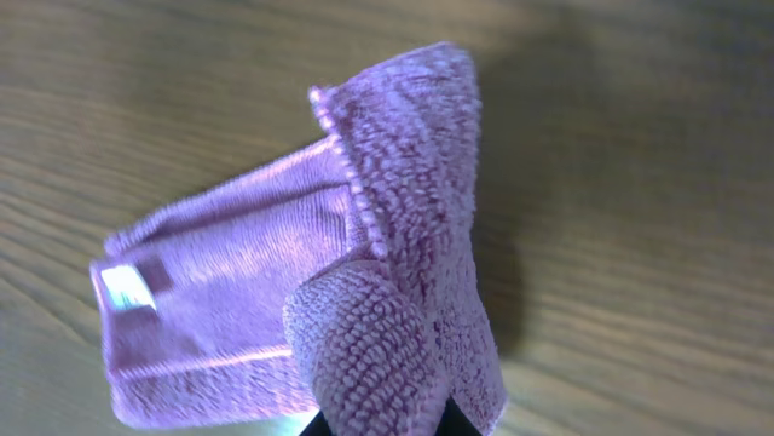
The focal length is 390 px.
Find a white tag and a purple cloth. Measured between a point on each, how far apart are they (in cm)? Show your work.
White tag: pixel (130, 294), depth ≈ 21.0 cm
Purple cloth: pixel (323, 244), depth ≈ 17.7 cm
Offset across the image ≈ 11.4 cm
Depth offset = 21.0 − 17.7 = 3.3 cm
Distance = √(offset across the image² + depth offset²) = √(11.4² + 3.3²) = 11.9 cm
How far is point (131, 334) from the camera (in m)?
0.208
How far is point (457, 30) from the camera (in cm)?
17.9
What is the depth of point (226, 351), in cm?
19.5
